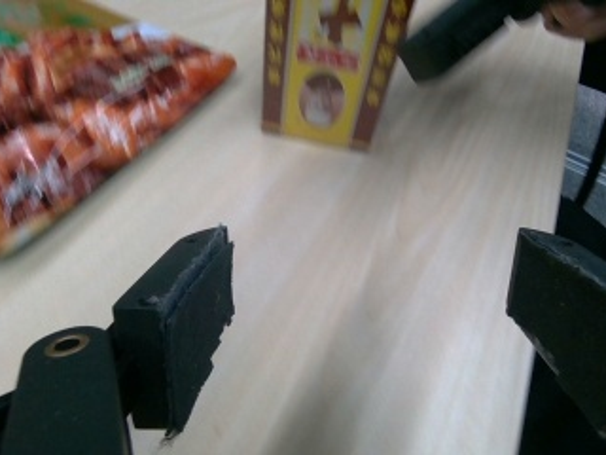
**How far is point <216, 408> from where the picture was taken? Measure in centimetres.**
14.4

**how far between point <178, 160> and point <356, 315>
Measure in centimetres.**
11.4

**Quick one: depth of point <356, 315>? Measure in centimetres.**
16.8

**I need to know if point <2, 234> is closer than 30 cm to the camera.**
yes

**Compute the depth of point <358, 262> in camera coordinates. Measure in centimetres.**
18.3

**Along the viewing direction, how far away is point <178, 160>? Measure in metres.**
0.207

